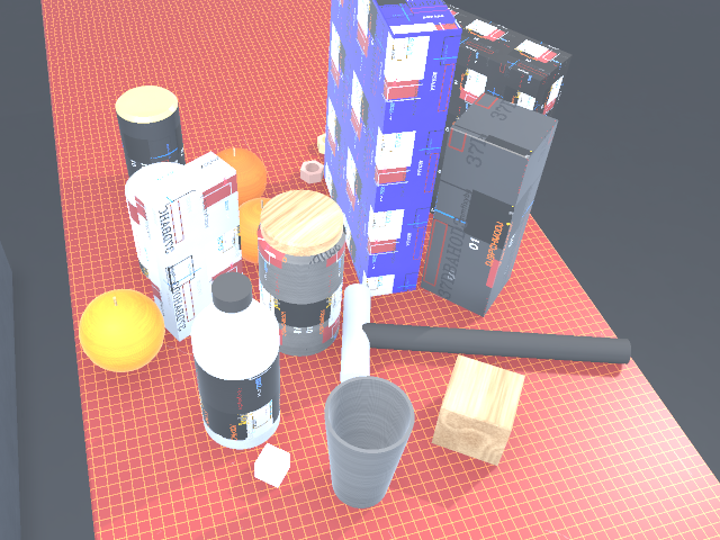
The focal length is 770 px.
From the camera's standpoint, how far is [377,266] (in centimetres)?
77.1

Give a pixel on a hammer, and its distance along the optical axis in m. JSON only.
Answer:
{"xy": [459, 340], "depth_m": 0.743}

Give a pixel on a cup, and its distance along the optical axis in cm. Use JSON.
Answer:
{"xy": [368, 426], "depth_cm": 64.1}

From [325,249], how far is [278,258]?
0.041m

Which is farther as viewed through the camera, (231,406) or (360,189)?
(360,189)

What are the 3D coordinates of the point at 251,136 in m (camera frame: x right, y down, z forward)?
(-0.138, -0.170, 0.977)

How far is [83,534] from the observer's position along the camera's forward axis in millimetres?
1427

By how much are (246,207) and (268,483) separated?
0.938 feet

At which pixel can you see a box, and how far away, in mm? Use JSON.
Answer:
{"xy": [189, 236], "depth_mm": 668}

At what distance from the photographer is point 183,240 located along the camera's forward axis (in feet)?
2.182

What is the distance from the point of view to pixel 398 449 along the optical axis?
1.873ft

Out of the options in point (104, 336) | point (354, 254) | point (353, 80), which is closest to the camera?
point (104, 336)

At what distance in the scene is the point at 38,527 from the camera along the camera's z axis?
143.0 cm

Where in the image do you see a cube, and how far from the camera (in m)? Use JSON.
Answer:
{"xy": [478, 410], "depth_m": 0.646}

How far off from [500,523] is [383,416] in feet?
0.437

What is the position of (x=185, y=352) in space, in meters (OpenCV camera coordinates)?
(-0.169, 0.080, 0.738)

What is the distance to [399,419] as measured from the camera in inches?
23.93

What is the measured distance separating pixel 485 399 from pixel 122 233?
0.441 m

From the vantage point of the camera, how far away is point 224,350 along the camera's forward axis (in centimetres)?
58.0

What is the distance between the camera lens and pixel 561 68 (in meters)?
0.739

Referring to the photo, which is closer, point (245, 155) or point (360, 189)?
point (360, 189)
